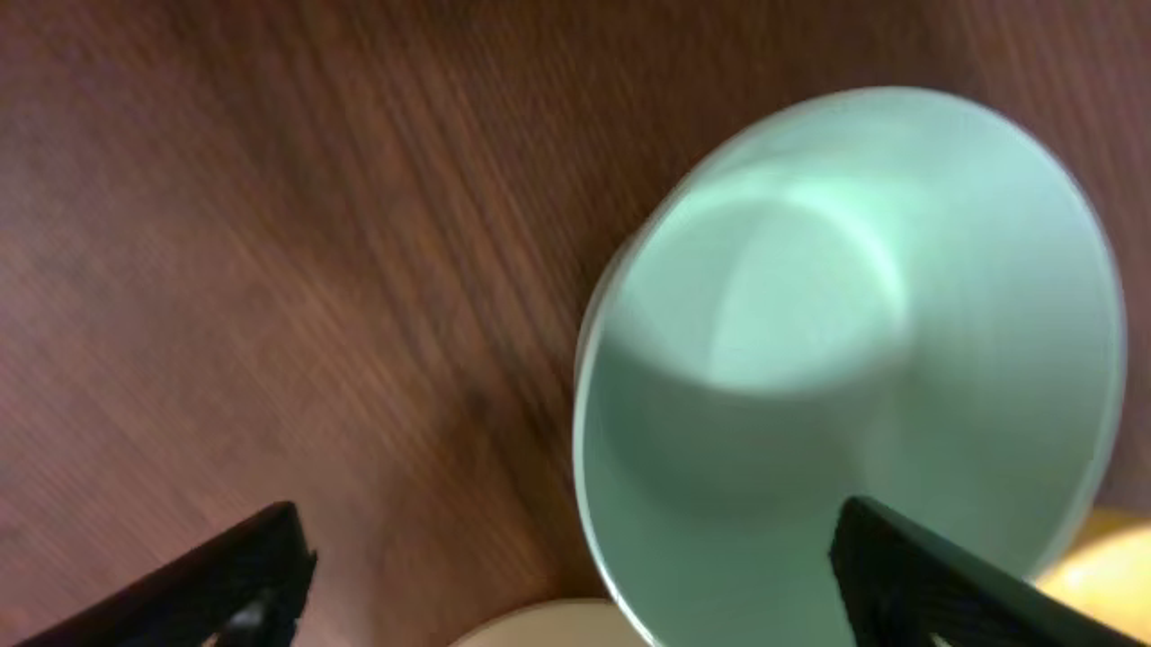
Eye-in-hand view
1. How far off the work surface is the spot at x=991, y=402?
Approximately 0.028 m
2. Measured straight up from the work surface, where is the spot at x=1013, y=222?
Approximately 0.033 m
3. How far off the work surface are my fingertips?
Approximately 0.051 m
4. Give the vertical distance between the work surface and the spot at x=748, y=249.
Approximately 0.000 m
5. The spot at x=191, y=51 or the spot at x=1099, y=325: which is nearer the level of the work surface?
The spot at x=191, y=51
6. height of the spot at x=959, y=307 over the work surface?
Approximately 0.017 m
